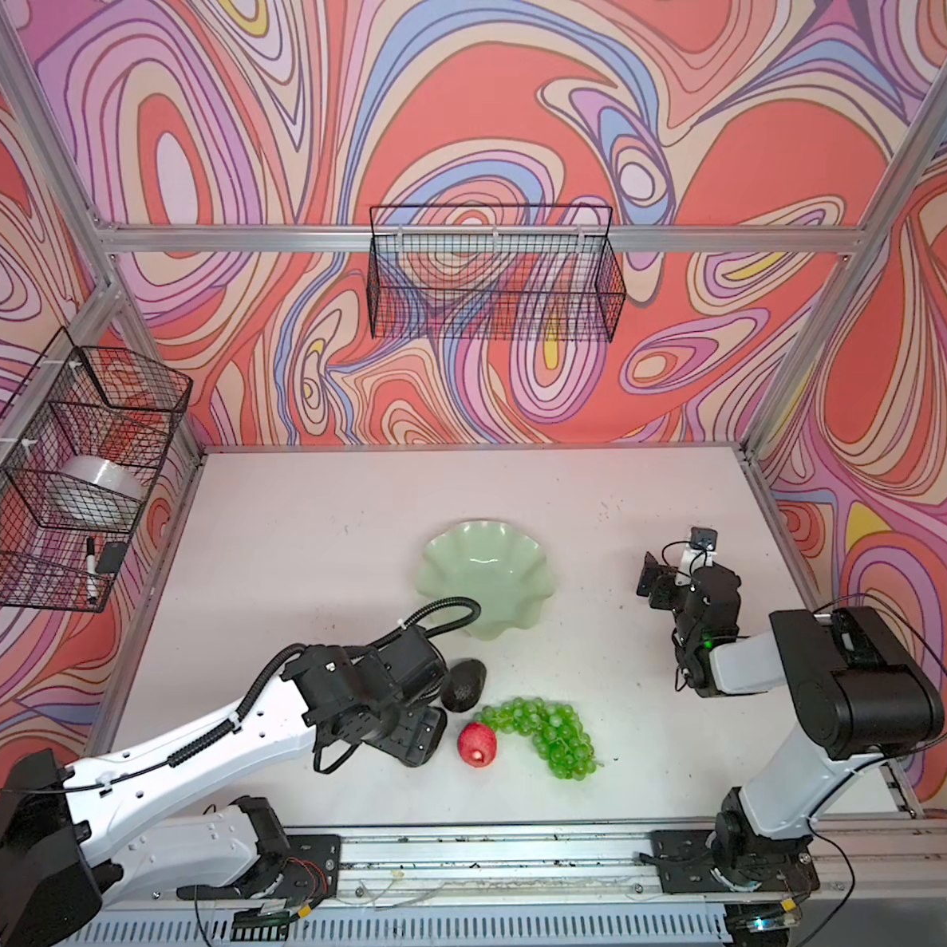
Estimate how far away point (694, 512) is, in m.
1.142
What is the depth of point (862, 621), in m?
0.547
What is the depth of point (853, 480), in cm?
97.5
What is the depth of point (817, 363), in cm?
108.0
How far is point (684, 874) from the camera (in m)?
0.743
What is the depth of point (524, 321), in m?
1.065
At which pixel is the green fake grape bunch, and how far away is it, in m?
(558, 735), 0.820 m
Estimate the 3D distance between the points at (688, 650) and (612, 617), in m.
0.218
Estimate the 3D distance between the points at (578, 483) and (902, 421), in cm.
52.9
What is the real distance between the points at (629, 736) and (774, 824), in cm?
25.8
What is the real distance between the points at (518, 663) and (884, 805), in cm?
53.6
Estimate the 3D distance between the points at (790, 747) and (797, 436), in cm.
75.4
